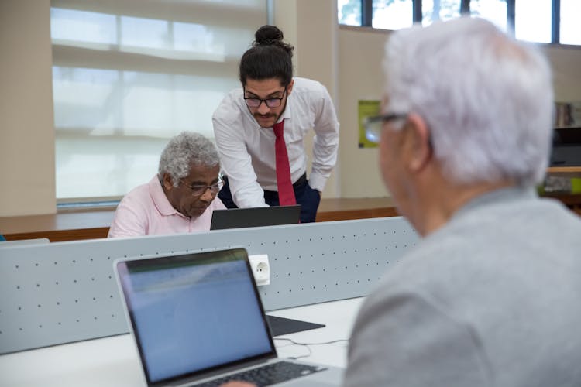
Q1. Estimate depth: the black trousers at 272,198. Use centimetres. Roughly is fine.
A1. 422 cm.

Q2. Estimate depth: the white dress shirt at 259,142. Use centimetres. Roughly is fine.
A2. 409 cm.

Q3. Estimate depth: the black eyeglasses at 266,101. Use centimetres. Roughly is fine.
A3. 374 cm.

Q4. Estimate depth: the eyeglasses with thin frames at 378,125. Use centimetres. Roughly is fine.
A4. 199 cm.

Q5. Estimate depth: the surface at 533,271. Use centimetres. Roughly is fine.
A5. 185 cm.

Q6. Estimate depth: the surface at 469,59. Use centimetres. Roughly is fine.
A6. 188 cm.

